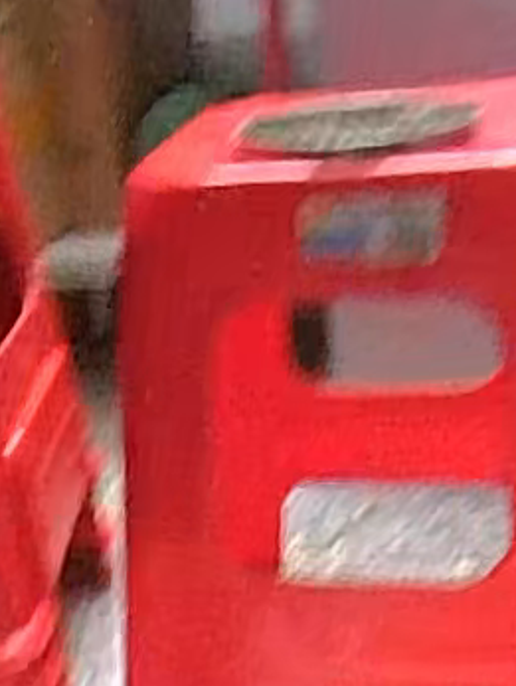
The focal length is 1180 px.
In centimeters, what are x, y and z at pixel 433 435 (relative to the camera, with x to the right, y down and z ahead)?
(15.1, 8.1, 103.3)

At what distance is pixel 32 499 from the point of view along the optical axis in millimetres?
886

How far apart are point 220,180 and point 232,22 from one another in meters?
1.091

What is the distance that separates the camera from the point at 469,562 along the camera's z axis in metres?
1.113

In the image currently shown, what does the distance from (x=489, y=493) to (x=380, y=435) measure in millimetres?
173

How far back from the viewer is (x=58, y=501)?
88.1cm

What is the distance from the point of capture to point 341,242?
0.672m

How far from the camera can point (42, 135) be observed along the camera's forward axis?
1.400 m

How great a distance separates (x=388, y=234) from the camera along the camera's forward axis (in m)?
0.675

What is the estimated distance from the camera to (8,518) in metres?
0.864

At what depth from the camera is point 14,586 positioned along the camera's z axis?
2.804ft

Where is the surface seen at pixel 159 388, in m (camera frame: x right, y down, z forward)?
(-0.078, 0.036, 0.934)

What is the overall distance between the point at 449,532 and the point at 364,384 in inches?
9.39

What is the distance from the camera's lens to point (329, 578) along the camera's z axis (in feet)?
3.618

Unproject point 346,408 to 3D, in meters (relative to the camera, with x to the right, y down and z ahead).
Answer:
(0.074, 0.055, 0.997)
